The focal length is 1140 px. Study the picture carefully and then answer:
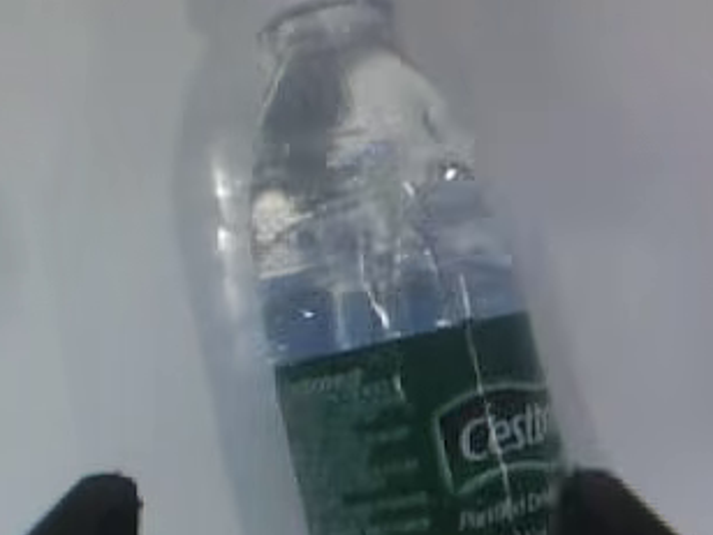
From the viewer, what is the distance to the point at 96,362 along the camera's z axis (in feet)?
0.919

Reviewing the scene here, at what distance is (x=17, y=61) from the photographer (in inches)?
11.18

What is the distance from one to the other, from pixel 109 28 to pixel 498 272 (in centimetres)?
12.0

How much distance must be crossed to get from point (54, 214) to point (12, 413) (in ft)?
0.163

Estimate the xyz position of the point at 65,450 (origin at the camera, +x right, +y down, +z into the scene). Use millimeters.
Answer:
(-71, 45, 277)

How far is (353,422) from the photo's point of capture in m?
0.234

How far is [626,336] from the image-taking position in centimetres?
30.0

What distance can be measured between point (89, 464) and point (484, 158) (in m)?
0.127

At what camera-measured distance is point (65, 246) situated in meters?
0.282

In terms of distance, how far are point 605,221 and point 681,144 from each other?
30mm

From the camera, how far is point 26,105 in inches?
11.16

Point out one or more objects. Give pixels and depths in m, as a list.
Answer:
- bottle [399,429]: 0.231 m

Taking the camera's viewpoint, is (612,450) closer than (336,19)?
No

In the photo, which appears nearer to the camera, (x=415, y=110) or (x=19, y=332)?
(x=415, y=110)

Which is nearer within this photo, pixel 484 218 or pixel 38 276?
pixel 484 218

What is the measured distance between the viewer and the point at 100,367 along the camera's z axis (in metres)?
0.280

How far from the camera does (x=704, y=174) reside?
1.008 ft

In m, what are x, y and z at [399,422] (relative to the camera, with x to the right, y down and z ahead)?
(0.009, 0.031, 0.231)
